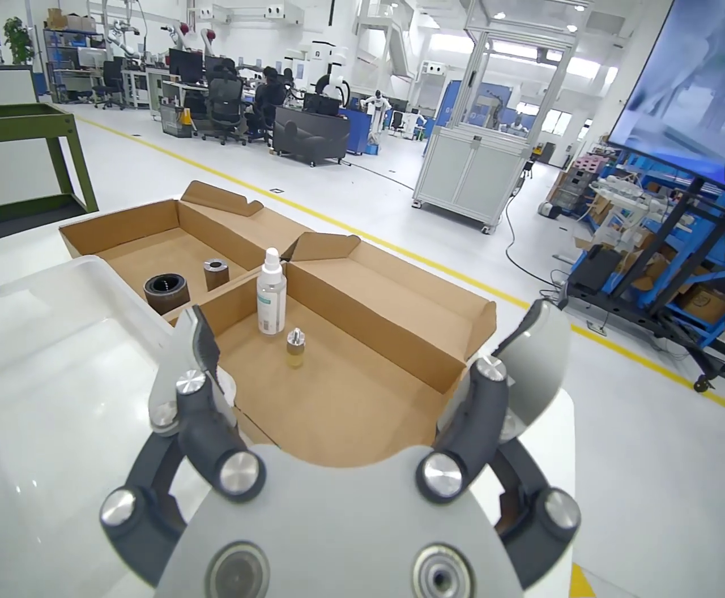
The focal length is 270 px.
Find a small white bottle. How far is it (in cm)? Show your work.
Pixel: (270, 283)
Edge pixels: (257, 291), (286, 292)
Apparent span = √((286 - 257)² + (292 - 291)²) = 29 px
Actual span ≈ 3.8 cm
Distance = focal length × actual span / apparent span = 270 × 3.8 / 29 = 35.4 cm
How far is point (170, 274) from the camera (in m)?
0.381
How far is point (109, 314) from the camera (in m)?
0.388
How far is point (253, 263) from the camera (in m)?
0.510
